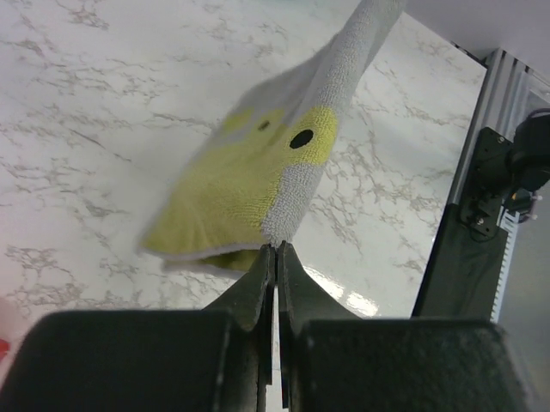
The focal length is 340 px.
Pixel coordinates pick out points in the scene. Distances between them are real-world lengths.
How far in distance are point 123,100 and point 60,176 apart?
12.5 centimetres

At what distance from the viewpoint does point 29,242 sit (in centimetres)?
37.0

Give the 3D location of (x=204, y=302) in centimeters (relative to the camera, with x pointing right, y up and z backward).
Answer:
(-9.1, -11.4, -40.3)

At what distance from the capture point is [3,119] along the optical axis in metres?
0.39

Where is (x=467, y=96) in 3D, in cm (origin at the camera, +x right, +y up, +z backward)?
(34.8, 20.5, -61.8)

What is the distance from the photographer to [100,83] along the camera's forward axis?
0.44m

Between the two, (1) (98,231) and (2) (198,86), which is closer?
(1) (98,231)

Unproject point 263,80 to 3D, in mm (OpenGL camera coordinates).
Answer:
(-25, 191, -506)

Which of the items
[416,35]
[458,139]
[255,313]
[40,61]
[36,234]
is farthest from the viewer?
[416,35]

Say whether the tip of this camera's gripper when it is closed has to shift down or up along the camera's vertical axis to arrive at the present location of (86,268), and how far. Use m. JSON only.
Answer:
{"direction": "down", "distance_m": 0.051}

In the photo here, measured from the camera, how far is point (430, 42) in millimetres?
629

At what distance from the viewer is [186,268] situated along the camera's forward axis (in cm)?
40.8

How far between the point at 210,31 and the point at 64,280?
0.39 metres

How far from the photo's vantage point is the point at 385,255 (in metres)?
0.49

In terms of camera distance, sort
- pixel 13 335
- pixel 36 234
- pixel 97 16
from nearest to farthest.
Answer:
pixel 13 335 → pixel 36 234 → pixel 97 16

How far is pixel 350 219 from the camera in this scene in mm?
486

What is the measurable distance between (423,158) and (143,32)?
0.47 m

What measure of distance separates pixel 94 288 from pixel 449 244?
1.624 feet

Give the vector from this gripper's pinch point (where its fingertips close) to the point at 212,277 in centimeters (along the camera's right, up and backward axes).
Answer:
(-8.1, -6.8, -26.4)

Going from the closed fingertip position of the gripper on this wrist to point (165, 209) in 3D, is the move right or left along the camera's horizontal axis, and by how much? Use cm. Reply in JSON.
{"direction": "left", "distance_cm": 14.0}

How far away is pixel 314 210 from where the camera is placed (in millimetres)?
473

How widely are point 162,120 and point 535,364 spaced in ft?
2.15

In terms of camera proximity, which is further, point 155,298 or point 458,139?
point 458,139

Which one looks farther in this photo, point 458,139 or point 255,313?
point 458,139

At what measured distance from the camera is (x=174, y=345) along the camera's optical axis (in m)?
0.03

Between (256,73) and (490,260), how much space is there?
46.8 cm

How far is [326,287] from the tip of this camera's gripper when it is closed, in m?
0.32
